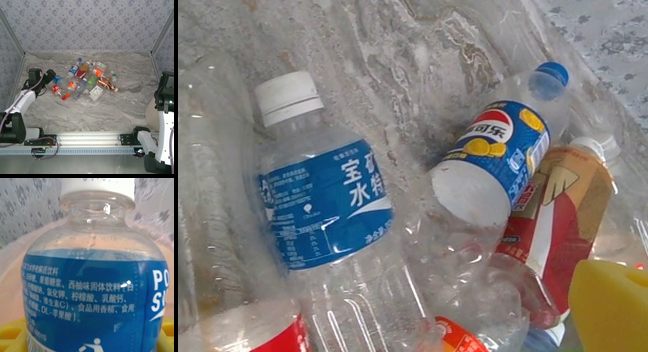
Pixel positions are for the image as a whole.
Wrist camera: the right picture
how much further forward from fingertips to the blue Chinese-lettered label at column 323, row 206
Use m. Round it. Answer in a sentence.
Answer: The blue Chinese-lettered label at column 323, row 206 lies ahead of the gripper tips, along the gripper axis, by 0.08 m.
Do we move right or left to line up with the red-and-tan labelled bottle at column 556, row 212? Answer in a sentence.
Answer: For alignment with the red-and-tan labelled bottle at column 556, row 212, the direction of travel is right.
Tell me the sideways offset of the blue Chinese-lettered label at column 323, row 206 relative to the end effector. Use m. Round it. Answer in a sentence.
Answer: Lining my fingers up with the blue Chinese-lettered label at column 323, row 206 takes a sideways move of 0.02 m to the left.
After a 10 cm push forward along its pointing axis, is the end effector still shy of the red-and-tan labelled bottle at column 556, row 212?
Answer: yep
